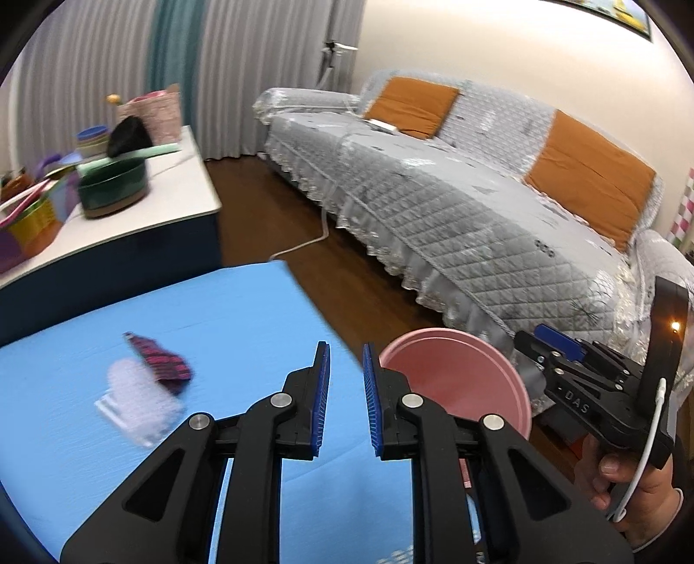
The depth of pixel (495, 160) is 1010 millimeters.
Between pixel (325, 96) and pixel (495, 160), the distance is 1173 millimeters.
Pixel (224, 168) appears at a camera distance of 1663 millimeters.
